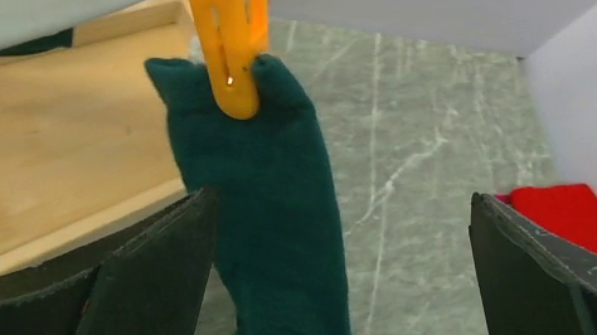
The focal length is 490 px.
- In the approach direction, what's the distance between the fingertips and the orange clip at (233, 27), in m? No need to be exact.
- 0.03 m.
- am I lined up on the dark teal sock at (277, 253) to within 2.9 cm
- No.
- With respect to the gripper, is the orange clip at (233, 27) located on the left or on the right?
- Left.
